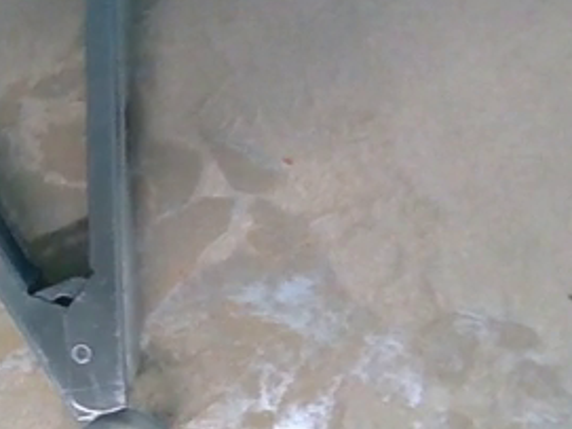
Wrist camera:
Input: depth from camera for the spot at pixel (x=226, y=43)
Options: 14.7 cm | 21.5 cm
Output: 21.5 cm
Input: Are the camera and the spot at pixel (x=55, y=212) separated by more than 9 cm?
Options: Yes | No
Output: Yes
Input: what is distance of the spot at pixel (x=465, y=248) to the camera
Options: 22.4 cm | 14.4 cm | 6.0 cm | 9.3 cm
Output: 22.4 cm
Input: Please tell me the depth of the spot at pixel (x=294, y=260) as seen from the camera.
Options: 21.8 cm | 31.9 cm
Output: 21.8 cm
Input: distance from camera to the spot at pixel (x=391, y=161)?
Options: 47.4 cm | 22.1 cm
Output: 22.1 cm
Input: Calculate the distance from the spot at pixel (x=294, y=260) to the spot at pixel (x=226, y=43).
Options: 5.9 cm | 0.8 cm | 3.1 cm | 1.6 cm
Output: 5.9 cm
